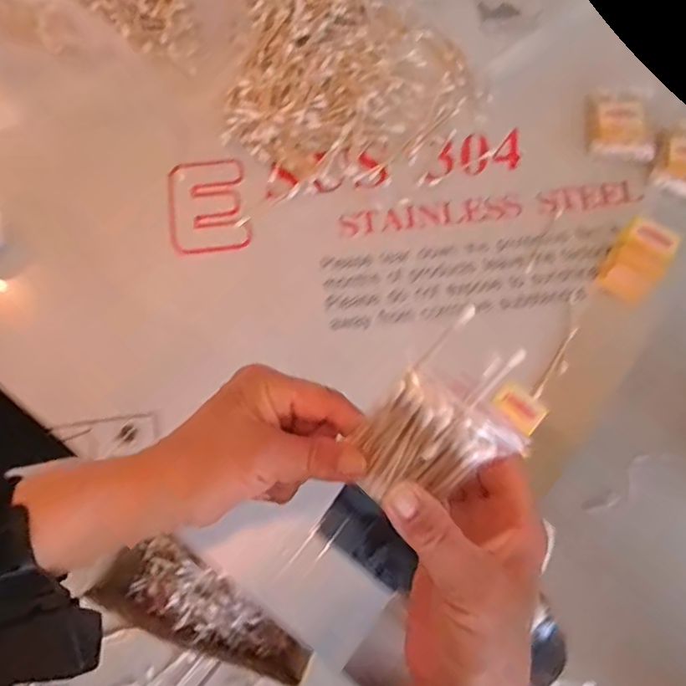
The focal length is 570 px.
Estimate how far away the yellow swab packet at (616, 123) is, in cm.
53.5
